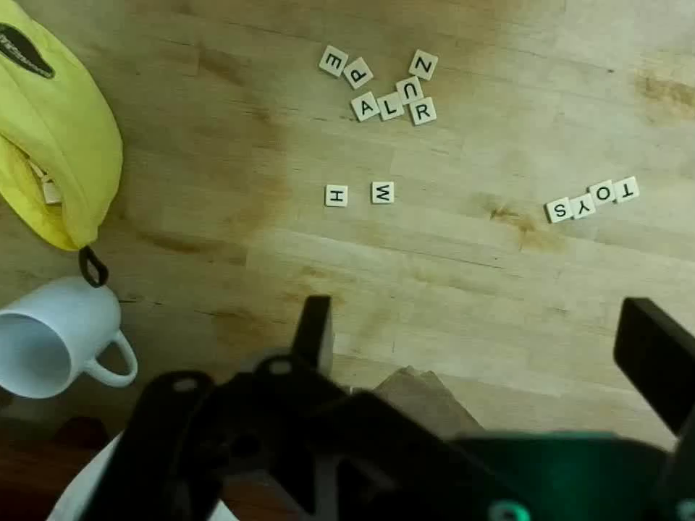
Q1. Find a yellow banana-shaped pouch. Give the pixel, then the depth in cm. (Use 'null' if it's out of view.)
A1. x=49, y=130, 39 centimeters

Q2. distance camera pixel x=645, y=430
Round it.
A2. About 52 centimeters from the camera.

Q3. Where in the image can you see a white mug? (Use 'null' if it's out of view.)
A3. x=82, y=312

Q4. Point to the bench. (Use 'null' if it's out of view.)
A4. x=483, y=274

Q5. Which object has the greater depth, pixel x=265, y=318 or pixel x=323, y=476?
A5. Farther: pixel x=265, y=318

